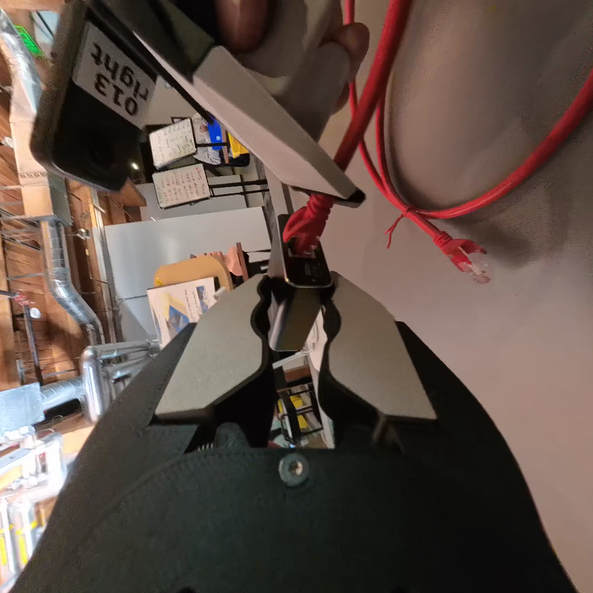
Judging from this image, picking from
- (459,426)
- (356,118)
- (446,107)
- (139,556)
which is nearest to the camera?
(139,556)

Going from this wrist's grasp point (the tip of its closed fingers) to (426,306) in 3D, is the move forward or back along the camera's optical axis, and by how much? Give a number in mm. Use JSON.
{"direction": "forward", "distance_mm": 54}

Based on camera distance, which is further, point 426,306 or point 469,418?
point 426,306

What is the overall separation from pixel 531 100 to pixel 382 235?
0.130 metres

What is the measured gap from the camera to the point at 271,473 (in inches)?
1.91

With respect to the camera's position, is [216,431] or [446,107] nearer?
[216,431]

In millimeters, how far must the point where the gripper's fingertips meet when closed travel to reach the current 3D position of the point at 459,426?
101

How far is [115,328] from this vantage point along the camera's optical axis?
399.3 centimetres

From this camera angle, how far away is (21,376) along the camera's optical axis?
2638 mm

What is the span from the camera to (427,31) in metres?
0.147

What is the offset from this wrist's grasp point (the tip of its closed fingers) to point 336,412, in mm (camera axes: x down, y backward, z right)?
(44, 71, 11)

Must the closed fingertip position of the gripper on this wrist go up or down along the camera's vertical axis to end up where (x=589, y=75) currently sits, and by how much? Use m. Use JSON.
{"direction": "up", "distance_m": 0.069}

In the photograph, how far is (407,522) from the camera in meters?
0.042

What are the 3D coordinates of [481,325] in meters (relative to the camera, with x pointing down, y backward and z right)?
(0.018, -0.153, 0.114)

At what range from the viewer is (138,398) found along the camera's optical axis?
6.6 centimetres

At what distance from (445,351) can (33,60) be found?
17.164 ft

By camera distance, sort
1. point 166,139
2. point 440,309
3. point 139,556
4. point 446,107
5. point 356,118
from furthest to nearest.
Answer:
point 166,139, point 440,309, point 446,107, point 356,118, point 139,556

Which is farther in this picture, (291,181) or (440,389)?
(291,181)

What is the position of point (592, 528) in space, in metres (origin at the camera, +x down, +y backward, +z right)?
(0.111, -0.119, 0.142)

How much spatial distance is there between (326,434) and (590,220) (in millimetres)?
658

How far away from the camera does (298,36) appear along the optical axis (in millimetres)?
86

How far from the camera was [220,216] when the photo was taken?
189.67 inches

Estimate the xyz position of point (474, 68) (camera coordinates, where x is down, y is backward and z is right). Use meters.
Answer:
(-0.116, -0.127, 0.091)

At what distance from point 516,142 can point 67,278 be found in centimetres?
382.7

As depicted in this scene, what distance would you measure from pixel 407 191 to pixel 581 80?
3.89 inches

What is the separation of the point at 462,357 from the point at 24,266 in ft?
15.899

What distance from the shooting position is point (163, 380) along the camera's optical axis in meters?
0.071
